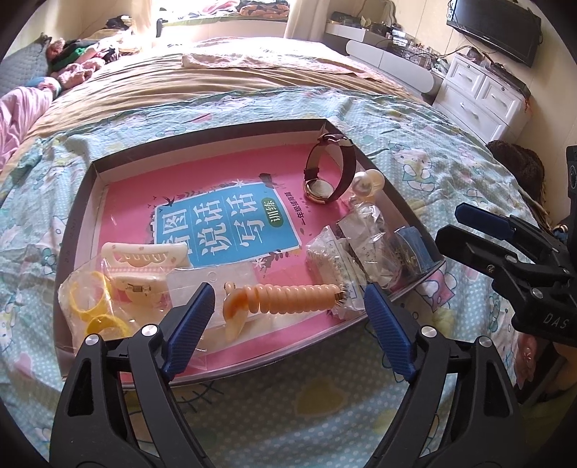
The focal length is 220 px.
Which has the larger depth value, the spot at pixel (150,158) or the spot at pixel (370,310)? the spot at pixel (150,158)
Which has the larger depth value, the spot at pixel (291,246) or the spot at pixel (330,380)? the spot at pixel (291,246)
Which has the larger depth value, the spot at pixel (197,65) or the spot at pixel (348,149)? the spot at pixel (197,65)
